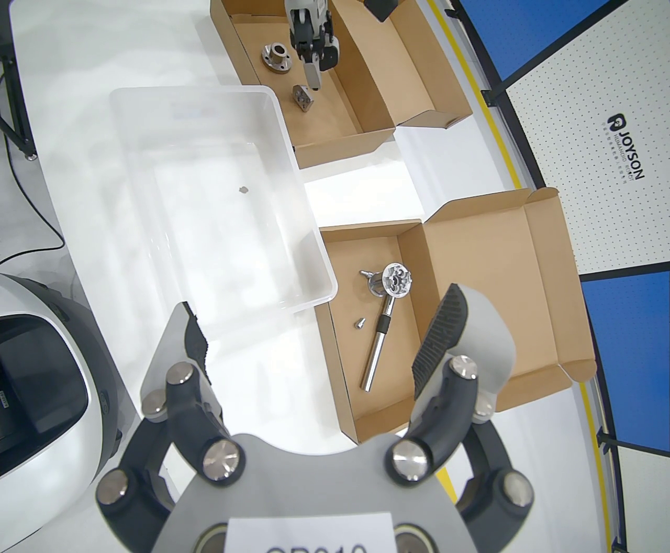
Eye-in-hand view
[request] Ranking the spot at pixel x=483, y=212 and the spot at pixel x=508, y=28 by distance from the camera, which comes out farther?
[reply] Of the two, the spot at pixel x=483, y=212 and the spot at pixel x=508, y=28, the farther is the spot at pixel x=508, y=28.
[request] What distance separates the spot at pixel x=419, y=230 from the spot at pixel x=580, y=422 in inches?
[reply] A straight line from the spot at pixel x=419, y=230 to the spot at pixel x=580, y=422 would be 77.6 inches long.
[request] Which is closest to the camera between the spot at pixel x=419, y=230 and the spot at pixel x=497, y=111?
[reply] In the comparison between the spot at pixel x=419, y=230 and the spot at pixel x=497, y=111, the closer to the camera is the spot at pixel x=419, y=230.
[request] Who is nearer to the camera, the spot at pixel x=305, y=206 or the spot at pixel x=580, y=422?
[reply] Measured from the camera, the closer of the spot at pixel x=305, y=206 and the spot at pixel x=580, y=422 is the spot at pixel x=305, y=206.
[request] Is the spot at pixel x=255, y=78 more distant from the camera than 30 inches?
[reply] no
